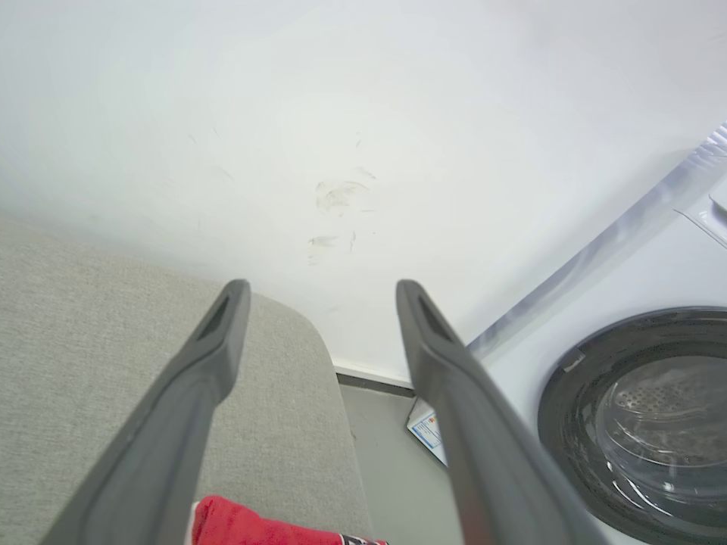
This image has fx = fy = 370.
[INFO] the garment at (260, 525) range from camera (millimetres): 248
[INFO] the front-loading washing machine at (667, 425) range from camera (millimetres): 762
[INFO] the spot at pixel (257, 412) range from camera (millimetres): 345
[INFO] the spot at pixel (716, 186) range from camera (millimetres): 658
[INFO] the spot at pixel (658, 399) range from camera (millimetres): 763
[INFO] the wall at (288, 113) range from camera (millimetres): 507
